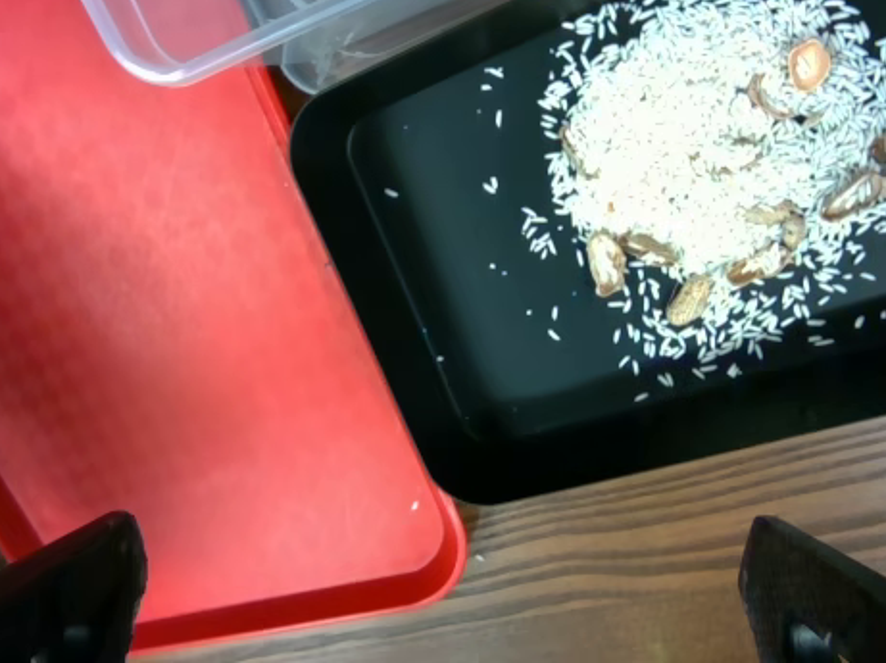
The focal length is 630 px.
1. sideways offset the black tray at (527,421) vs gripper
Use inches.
1.6 inches to the right.
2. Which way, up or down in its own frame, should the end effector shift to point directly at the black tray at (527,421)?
Down.
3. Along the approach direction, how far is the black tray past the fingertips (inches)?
7.1 inches.
